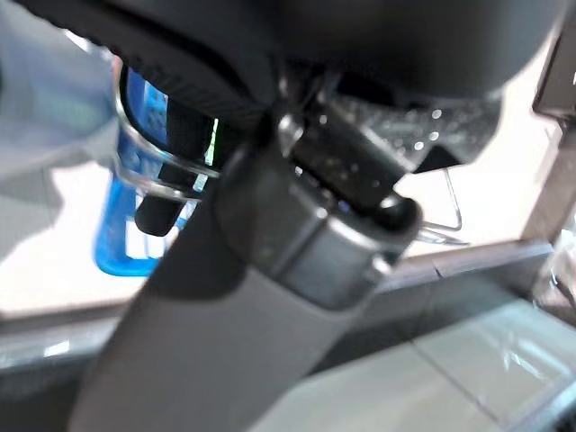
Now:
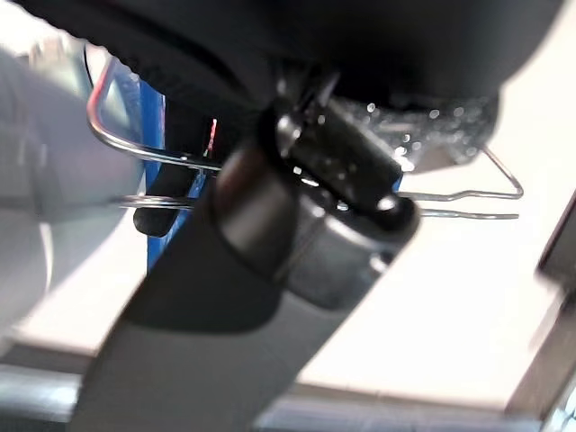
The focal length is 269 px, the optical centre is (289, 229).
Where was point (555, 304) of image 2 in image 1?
[558, 138]
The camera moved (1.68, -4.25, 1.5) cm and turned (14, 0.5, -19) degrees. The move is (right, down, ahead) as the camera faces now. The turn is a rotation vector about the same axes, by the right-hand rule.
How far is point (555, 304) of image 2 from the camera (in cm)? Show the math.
Same point in image 1: (558, 138)
Lens distortion: too large to triangulate
Depth by eye ≈ 115.9 cm
